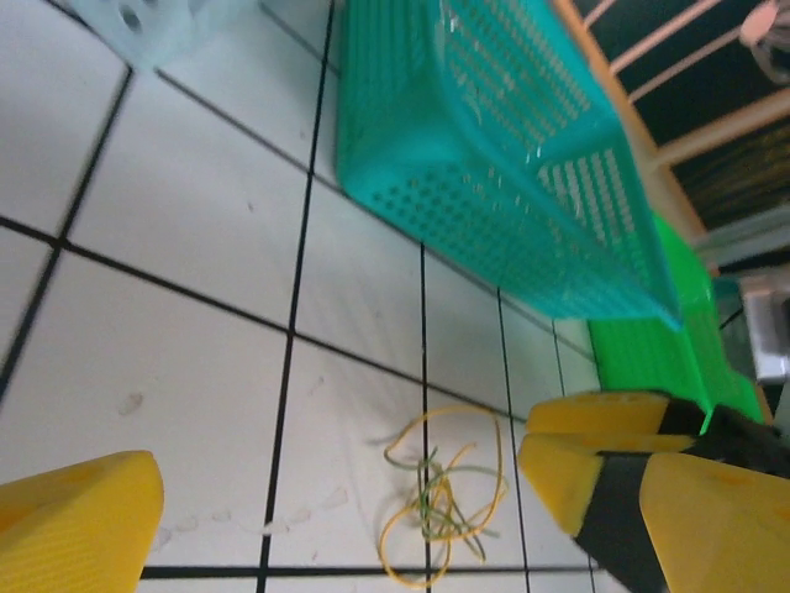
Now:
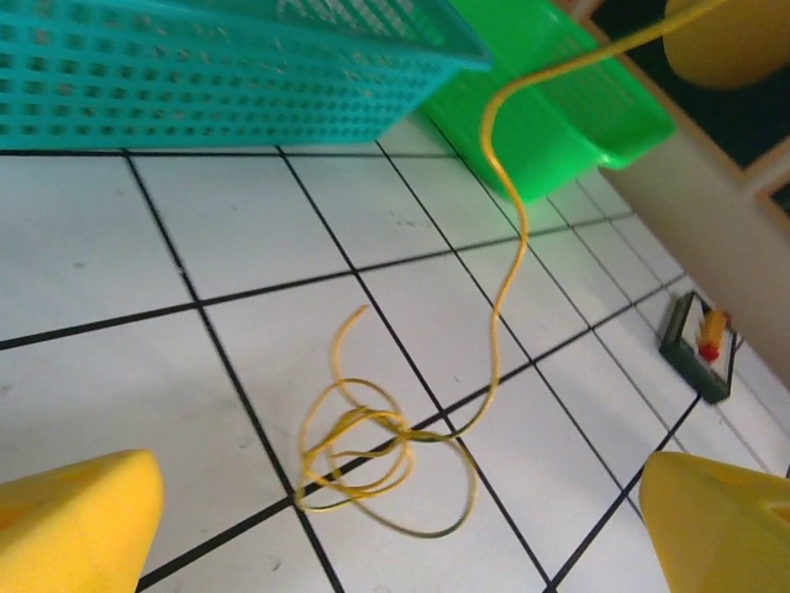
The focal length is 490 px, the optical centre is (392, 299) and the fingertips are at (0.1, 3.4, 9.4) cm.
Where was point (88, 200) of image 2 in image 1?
[393, 266]
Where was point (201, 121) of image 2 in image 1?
[472, 249]
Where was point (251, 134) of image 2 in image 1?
[491, 272]
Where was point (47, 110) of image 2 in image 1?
[413, 203]
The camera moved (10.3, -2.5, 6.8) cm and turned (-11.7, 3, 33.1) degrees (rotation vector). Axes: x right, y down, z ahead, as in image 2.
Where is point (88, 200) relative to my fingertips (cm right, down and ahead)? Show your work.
In image 1: (393, 266)
Lens distortion: small
With the camera's turn undone = (393, 266) rotated by (11.7, -3, -33.1) degrees = (321, 181)
Disparity in x = 321 - 88 = 233 px
Pixels from centre = 321 - 392 = -71 px
Depth = (focal length * move right - pixels from centre * move ahead) / disparity = (490 * 10.3 - (-71) * 6.8) / 233 = (5047 - (-482.8)) / 233 = 5529.8 / 233 = 23.7 cm
Right of the camera ~ -14.9 cm
Down from the camera ~ -4.8 cm
Offset = (right, down, depth) - fingertips = (-14.9, -4.8, 23.7) - (0.1, 3.4, 9.4) = (-15.0, -8.2, 14.3) cm
If I closed now, would that point be between the fingertips? no
